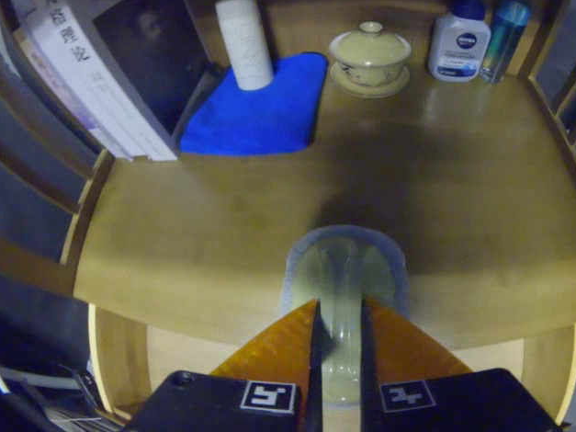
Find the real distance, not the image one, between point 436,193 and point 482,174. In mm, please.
53
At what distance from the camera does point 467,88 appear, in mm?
264
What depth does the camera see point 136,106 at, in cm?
22.2
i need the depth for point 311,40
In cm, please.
28.5
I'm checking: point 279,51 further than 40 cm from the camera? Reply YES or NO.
NO
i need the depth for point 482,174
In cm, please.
22.0
